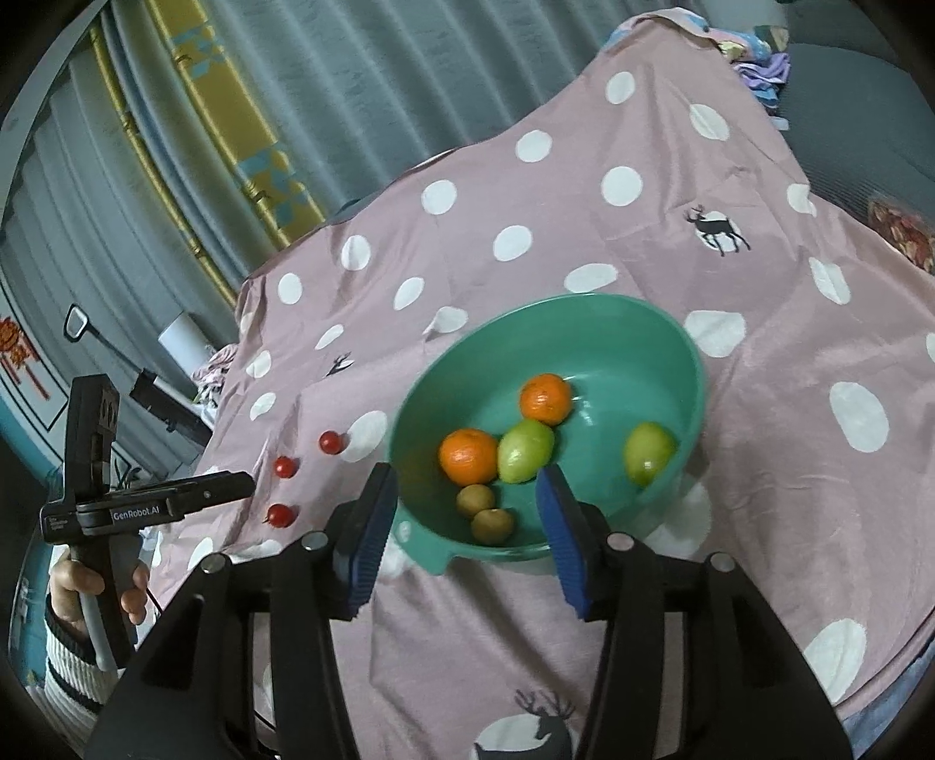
Q1. What's the grasp width for the round fruit at <468, 452>? (Unit: centimetres) Just the number.
A1. 4.3

Q2. Order the green bowl at <631, 365> and the spotted cloth at <654, 183> by distance to the camera: which is closest?
A2. green bowl

